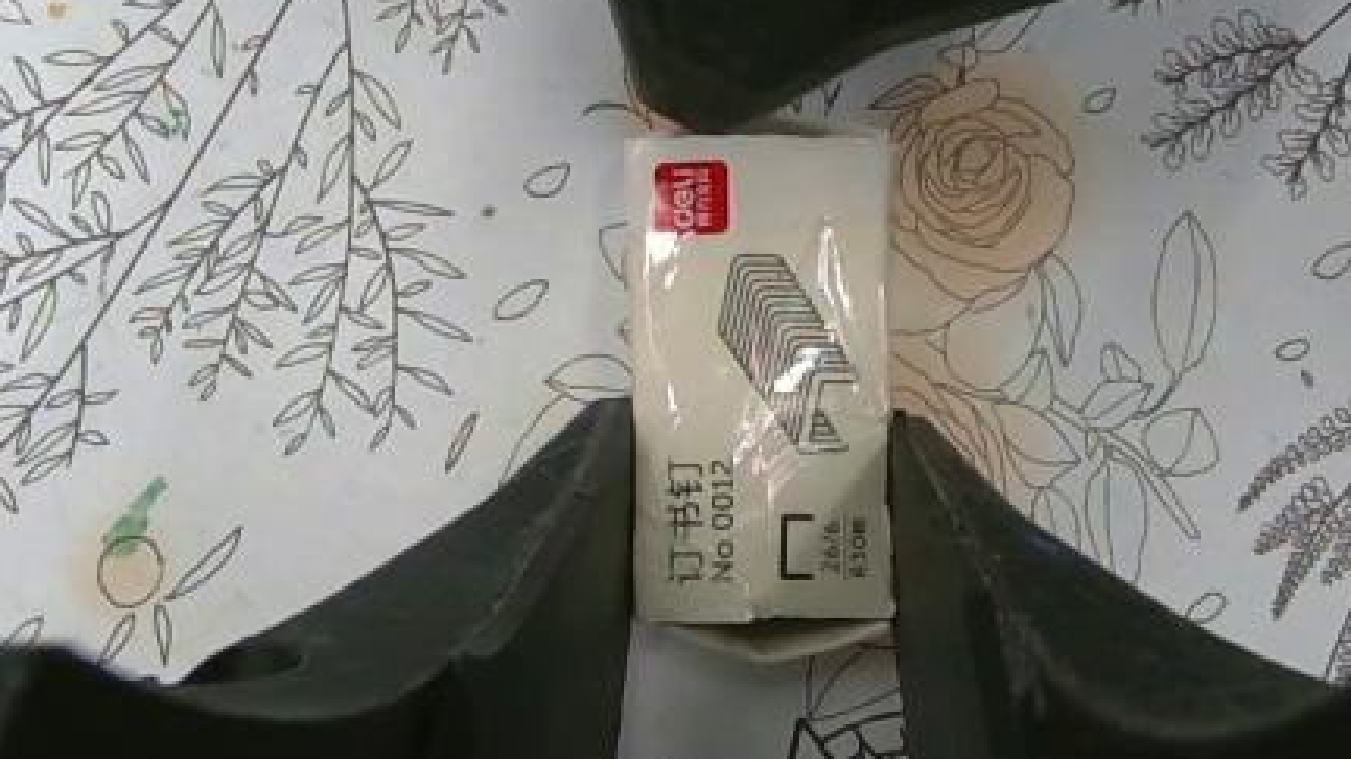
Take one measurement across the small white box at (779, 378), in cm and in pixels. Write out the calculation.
Physical size ~ 2.7 cm
Opposite edges: (635, 380), (886, 378)
Size in the image = sqrt((886 - 635)**2 + (380 - 378)**2) = 251 px
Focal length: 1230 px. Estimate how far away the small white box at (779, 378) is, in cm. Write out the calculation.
Depth = focal length * physical size / size in the image = 1230 * 2.7 / 251 = 13.2 cm
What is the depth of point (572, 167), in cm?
15.6
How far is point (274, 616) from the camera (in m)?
0.148
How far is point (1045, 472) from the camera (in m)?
0.153
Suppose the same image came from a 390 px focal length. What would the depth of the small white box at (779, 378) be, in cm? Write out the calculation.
Depth = focal length * physical size / size in the image = 390 * 2.7 / 251 = 4.2 cm
